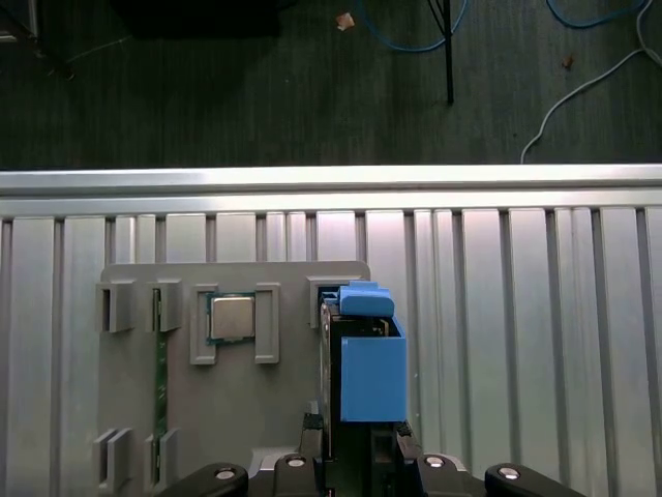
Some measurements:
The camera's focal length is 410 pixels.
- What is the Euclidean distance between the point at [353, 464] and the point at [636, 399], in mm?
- 321 millimetres.
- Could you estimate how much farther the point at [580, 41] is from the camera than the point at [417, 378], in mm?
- 915 millimetres.
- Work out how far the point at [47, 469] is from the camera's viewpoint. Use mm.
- 303 millimetres.
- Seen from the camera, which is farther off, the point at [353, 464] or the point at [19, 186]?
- The point at [19, 186].
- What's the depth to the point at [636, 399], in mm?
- 329 millimetres.
